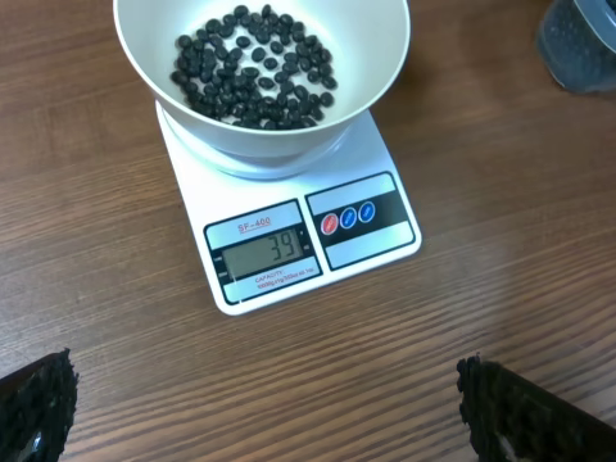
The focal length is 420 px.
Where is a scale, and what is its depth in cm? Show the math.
Pixel: (304, 220)
Opposite edges: (188, 213), (387, 149)
Size in pixels = √((387 − 188)² + (213 − 149)²) = 209 px
True size ≈ 15.1 cm
Distance = focal length × true size ÷ size in pixels = 420 × 15.1 ÷ 209 = 30.3 cm
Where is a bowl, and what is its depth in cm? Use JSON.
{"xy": [361, 27], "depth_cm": 28.5}
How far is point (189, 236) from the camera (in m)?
0.296
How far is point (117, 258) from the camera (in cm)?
28.7
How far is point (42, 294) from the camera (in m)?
0.274
